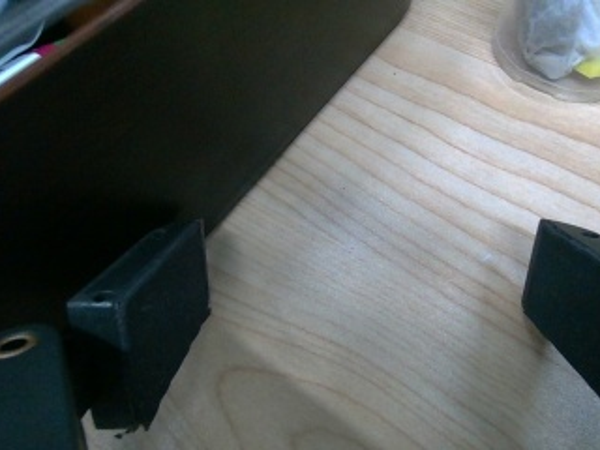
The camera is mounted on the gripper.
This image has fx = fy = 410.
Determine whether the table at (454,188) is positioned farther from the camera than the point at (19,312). Yes
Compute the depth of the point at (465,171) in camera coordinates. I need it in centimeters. 11.7 cm
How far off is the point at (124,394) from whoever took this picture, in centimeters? 5.8 cm
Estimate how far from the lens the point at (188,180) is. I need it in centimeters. 9.0 cm
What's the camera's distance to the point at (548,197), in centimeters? 11.0 cm
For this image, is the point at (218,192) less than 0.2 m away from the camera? Yes
